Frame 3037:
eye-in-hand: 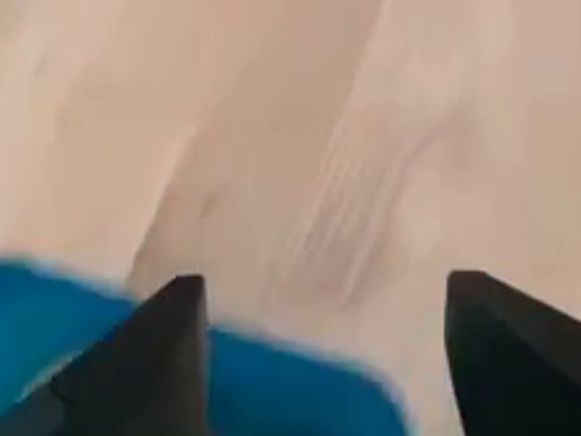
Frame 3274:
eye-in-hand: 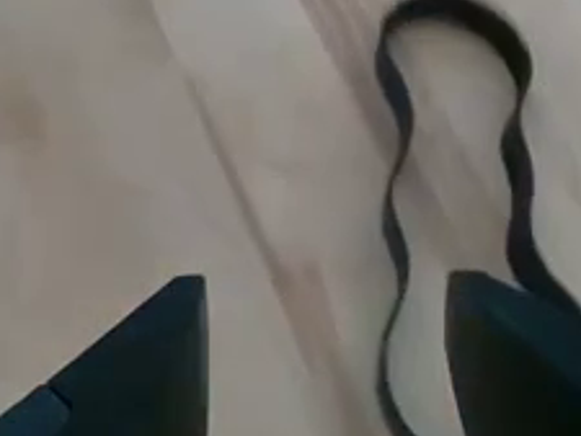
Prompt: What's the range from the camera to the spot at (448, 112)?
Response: 26.4 cm

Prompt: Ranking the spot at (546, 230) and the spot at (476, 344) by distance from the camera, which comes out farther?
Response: the spot at (546, 230)

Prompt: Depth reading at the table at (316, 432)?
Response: 22.3 cm

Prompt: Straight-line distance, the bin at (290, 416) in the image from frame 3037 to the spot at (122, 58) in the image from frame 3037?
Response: 14.4 cm

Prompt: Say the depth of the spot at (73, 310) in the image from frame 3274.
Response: 23.3 cm

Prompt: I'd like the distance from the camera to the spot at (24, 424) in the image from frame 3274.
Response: 6.7 cm

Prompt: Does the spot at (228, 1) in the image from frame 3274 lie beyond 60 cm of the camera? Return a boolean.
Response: false

